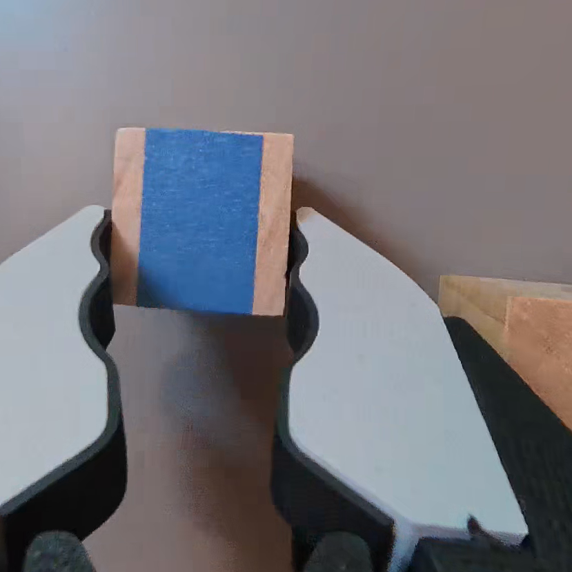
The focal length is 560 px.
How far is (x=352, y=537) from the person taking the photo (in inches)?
2.53

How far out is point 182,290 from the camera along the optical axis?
11.9 centimetres

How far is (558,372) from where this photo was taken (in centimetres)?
11.6

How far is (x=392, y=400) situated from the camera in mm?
83

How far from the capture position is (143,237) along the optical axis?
117 millimetres

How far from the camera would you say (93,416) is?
0.073 meters

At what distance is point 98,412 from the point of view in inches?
2.88

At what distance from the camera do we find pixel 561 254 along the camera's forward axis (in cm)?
16.5
